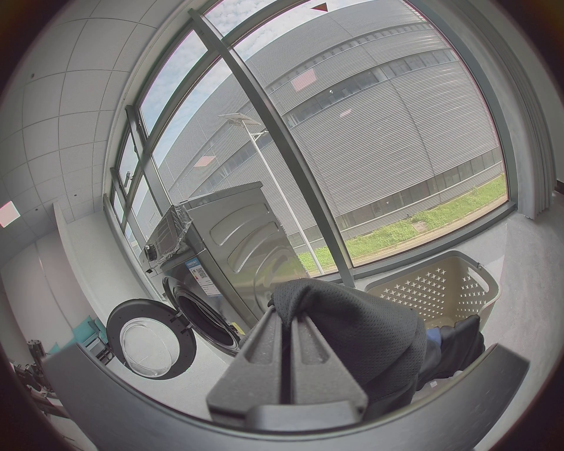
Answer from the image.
Operator: Depth of the point at (207, 151) from the viewer?
Robot: approx. 110.1cm
Operator: ok so the point at (181, 322) and the point at (342, 257), which one is further away from the camera in this shot
Robot: the point at (342, 257)
Operator: From the point at (246, 274), how far is the point at (181, 322)?
Robot: approx. 51.0cm
Operator: Distance from camera to the point at (264, 226): does it exceed 40cm? Write 1 for yes and 0 for no.
Robot: 1
Operator: Which one is more in the foreground, the point at (246, 274) or the point at (280, 240)?
Robot: the point at (246, 274)
Operator: How far away from the viewer does the point at (385, 232) sit?
Robot: approx. 85.7cm
